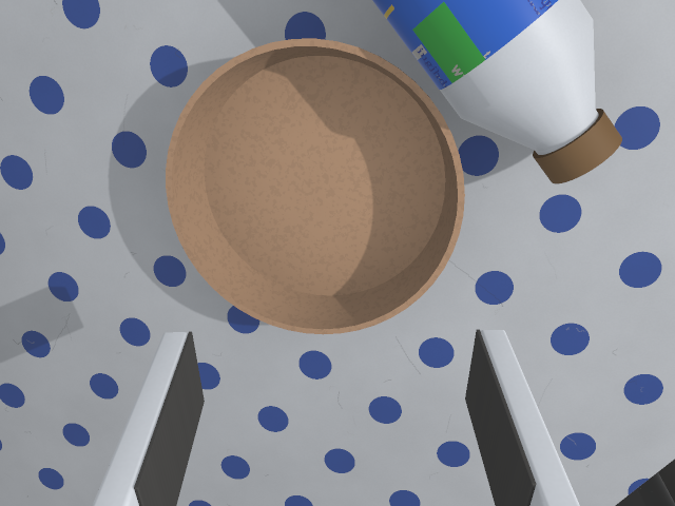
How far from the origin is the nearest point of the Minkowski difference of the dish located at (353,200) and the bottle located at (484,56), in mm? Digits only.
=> 5
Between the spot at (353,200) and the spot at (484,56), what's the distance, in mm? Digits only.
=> 99
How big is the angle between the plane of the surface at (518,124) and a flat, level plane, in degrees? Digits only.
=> 46
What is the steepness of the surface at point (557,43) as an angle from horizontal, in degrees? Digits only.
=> 22
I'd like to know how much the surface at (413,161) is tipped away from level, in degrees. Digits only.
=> 0
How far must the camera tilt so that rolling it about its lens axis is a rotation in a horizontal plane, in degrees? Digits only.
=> 23
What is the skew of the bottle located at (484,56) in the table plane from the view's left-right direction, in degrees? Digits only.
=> 50
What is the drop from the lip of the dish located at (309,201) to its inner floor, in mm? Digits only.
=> 28
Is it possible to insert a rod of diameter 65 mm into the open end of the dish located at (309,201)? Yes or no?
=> yes
